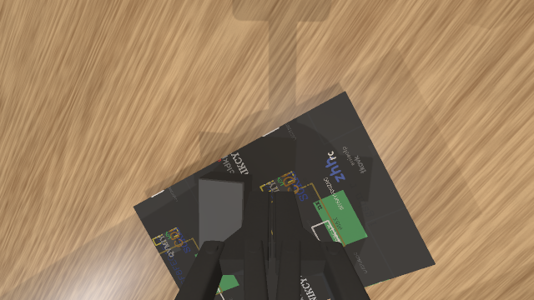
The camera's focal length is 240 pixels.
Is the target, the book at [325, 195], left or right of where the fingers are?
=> right
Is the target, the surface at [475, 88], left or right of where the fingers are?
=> right
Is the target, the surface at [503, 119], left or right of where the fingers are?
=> right
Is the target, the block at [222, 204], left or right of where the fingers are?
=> left
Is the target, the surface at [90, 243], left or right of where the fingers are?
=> left
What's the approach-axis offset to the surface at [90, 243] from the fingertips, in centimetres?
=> 6.4
